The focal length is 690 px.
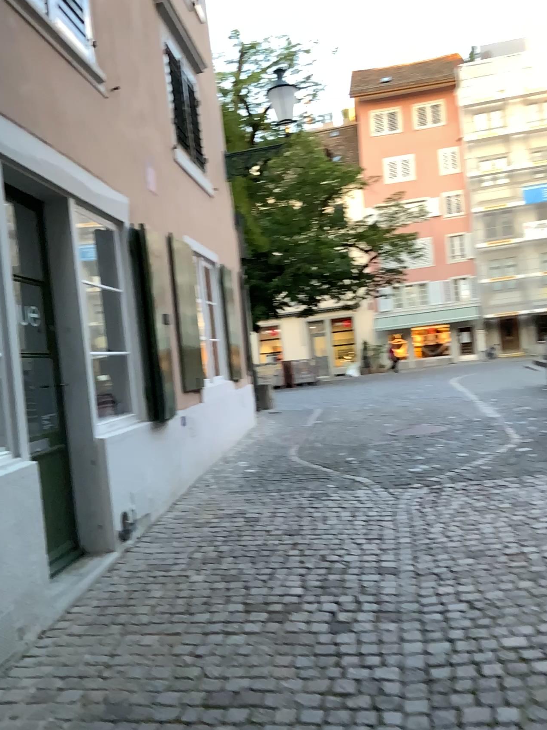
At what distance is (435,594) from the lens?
131 inches

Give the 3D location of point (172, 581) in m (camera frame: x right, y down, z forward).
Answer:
(-0.56, 1.19, 3.81)

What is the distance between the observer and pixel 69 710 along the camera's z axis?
8.41ft

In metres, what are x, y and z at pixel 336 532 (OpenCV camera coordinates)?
(0.40, 1.08, 4.44)

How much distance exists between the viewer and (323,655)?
9.31 feet

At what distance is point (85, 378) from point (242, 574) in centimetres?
154

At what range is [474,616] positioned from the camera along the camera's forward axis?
9.96ft

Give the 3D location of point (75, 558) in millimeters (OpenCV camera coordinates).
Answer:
(-1198, 1170, 4176)

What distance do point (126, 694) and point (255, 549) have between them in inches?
66.1

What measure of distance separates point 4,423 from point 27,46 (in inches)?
84.0

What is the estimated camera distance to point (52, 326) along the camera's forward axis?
420 centimetres

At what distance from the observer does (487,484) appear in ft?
15.9

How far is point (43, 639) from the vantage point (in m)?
3.15

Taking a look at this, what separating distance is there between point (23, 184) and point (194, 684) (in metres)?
2.70

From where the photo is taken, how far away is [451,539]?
13.3 feet

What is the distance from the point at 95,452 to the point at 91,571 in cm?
71

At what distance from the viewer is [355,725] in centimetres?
229
